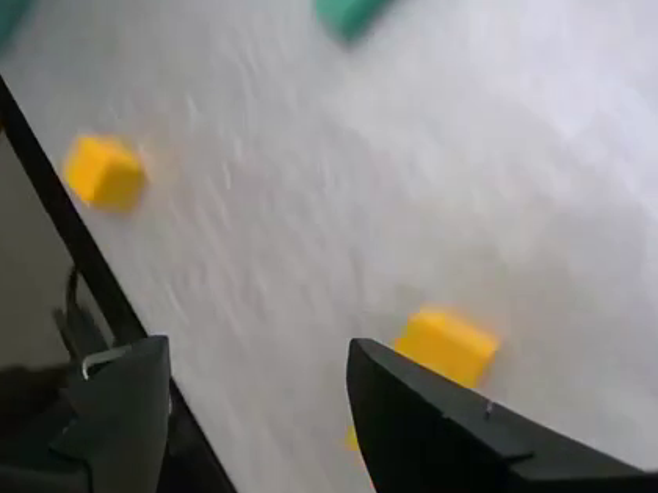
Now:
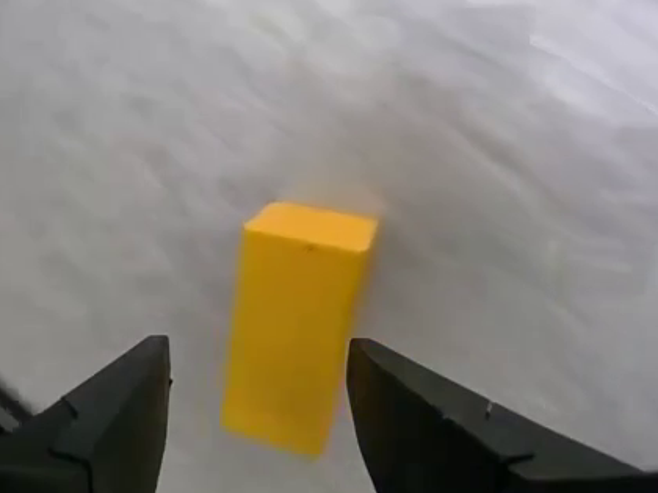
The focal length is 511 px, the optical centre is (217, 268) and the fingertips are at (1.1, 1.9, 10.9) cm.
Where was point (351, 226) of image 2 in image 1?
[482, 338]
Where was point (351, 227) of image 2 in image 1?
[481, 339]
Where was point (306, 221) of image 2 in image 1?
[452, 325]
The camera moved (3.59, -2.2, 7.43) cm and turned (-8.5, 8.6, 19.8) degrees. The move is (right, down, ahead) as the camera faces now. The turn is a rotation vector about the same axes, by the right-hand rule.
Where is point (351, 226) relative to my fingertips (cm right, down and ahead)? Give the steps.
Match in image 1: (482, 338)
Lens distortion: small
Without the rotation = (482, 338) rotated by (8.5, -8.6, -19.8) degrees = (388, 186)
Disparity in y = 186 − 226 = -40 px
Pixels from centre = 186 − 268 = -82 px
Depth = (focal length × move down − pixels from centre × move ahead) ÷ disparity = (511 × (-2.2) − (-82) × 7.43) ÷ (-40) = (-1124.2 − (-609.26)) ÷ (-40) = -514.94 ÷ (-40) = 12.9 cm
Right of the camera = (x − centre x) × depth ÷ focal length = (351 − 217) × 12.9 ÷ 511 = 3.4 cm
Down from the camera = (y − centre y) × depth ÷ focal length = (226 − 268) × 12.9 ÷ 511 = -1.1 cm
From the fingertips = (right, down, depth) − fingertips = (3.4, -1.1, 12.9) − (1.1, 1.9, 10.9) = (2.3, -3.0, 2.0) cm
Would the fingertips close on that exact spot? no
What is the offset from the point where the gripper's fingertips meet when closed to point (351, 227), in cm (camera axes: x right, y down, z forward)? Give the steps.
Match in image 1: (481, 339)
Lens distortion: small
Without the rotation = (481, 339) rotated by (8.5, -8.6, -19.8) degrees = (387, 187)
Disparity in y = 187 − 227 = -40 px
Pixels from centre = 187 − 268 = -81 px
Depth = (focal length × move down − pixels from centre × move ahead) ÷ disparity = (511 × (-2.2) − (-81) × 7.43) ÷ (-40) = (-1124.2 − (-601.83)) ÷ (-40) = -522.37 ÷ (-40) = 13.1 cm
Right of the camera = (x − centre x) × depth ÷ focal length = (351 − 217) × 13.1 ÷ 511 = 3.4 cm
Down from the camera = (y − centre y) × depth ÷ focal length = (227 − 268) × 13.1 ÷ 511 = -1.1 cm
From the fingertips = (right, down, depth) − fingertips = (3.4, -1.1, 13.1) − (1.1, 1.9, 10.9) = (2.3, -3.0, 2.2) cm
Would the fingertips close on that exact spot? no
